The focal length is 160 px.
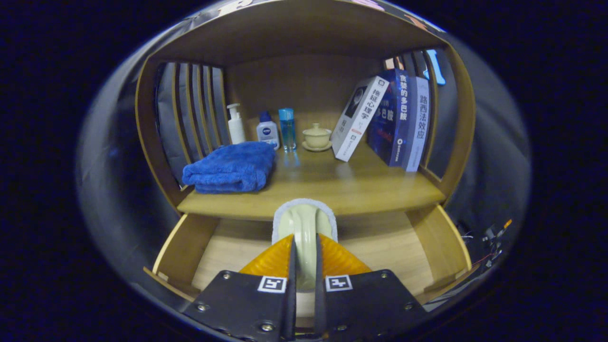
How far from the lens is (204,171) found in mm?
247

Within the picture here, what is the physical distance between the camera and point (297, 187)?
282mm

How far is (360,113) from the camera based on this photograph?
11.59 inches

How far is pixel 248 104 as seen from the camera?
0.431 metres

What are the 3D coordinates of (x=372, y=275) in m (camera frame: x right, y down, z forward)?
(0.034, 0.060, 0.061)

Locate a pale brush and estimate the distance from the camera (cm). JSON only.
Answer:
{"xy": [304, 228], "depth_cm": 13.7}

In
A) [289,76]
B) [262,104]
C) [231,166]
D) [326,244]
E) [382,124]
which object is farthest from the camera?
[262,104]

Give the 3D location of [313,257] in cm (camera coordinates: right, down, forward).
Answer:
(0.4, 7.6, 11.3)

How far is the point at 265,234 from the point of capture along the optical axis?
0.314 m

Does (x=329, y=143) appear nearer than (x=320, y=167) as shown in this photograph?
No

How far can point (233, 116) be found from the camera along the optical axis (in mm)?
382

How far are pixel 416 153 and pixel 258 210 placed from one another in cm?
34.0

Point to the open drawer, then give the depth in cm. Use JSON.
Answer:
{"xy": [228, 247], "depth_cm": 27.9}

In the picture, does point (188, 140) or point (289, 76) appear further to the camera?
point (289, 76)

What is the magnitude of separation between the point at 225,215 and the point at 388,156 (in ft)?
1.191

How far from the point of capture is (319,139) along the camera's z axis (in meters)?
0.394

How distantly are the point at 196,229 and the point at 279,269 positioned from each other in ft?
0.945

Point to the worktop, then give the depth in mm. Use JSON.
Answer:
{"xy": [351, 190], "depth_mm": 263}

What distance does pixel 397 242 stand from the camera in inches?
10.32

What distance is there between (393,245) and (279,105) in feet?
1.744
